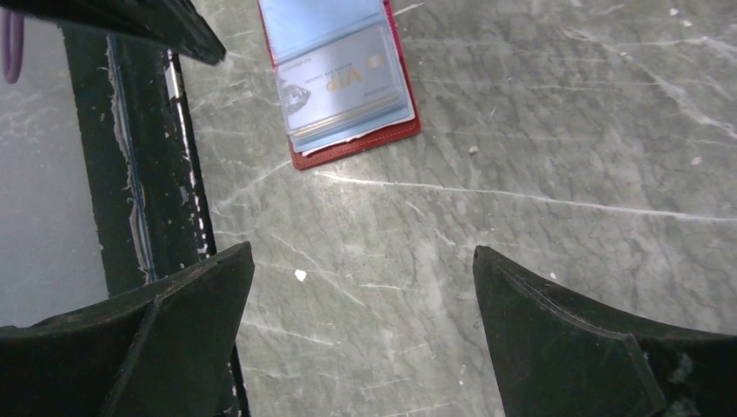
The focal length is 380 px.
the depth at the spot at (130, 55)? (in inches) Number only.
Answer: 13.8
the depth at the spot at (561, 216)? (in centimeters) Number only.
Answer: 24.5
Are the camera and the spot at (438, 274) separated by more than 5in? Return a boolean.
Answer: True
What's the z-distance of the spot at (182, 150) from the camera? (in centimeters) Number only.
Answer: 33.3
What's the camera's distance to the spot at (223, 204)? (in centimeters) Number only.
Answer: 31.9
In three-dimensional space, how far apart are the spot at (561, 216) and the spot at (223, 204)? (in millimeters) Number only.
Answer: 261
